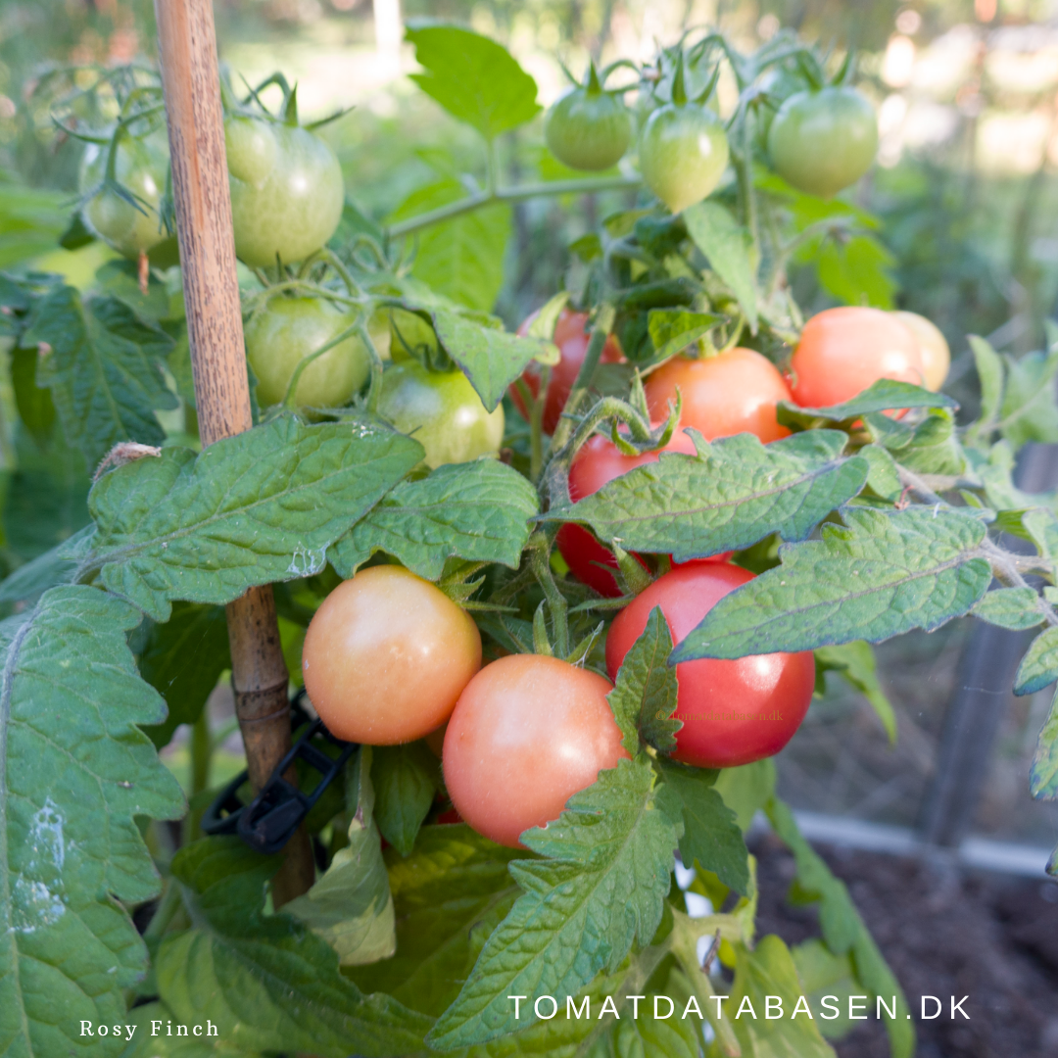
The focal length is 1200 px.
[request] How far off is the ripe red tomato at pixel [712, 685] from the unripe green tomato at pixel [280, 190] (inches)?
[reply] 6.0in
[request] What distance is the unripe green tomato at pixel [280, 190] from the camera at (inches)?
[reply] 11.2in
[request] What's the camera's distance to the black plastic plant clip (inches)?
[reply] 11.3in
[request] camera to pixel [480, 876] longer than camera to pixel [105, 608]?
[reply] yes
